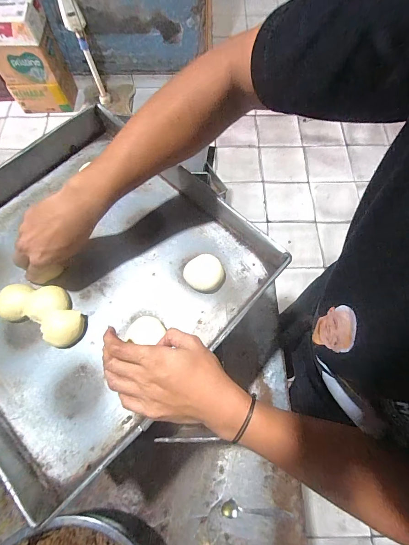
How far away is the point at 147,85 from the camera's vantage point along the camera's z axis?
1.979 meters

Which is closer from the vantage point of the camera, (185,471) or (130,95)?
(185,471)

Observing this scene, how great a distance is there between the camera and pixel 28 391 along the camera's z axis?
15.80 inches

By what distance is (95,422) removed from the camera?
388 millimetres

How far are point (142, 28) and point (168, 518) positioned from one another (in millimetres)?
2407

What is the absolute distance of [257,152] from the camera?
1718 mm

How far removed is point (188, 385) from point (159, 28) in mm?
2245

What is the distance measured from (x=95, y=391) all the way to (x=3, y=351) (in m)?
0.155

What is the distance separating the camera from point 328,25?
0.716ft

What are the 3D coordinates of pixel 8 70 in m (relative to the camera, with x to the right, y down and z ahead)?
(-1.209, -1.248, 1.715)

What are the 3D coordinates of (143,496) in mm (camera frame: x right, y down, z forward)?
(-132, 485, 602)

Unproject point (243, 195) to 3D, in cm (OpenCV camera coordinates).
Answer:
(24.3, -48.3, 173.1)

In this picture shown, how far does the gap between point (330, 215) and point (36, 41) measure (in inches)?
78.23

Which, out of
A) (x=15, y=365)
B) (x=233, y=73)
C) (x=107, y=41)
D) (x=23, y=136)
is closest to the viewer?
(x=233, y=73)

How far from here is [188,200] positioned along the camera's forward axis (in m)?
0.525

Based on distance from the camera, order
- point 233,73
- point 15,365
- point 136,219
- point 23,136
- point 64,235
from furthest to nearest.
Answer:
point 23,136, point 136,219, point 15,365, point 64,235, point 233,73

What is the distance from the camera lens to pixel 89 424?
1.269 feet

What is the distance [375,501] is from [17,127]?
2.473 m

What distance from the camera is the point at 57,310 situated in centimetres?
42.3

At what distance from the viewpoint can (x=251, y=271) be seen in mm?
463

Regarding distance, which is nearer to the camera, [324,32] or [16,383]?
[324,32]

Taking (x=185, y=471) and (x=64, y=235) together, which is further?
(x=185, y=471)

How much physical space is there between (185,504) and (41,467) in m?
0.371
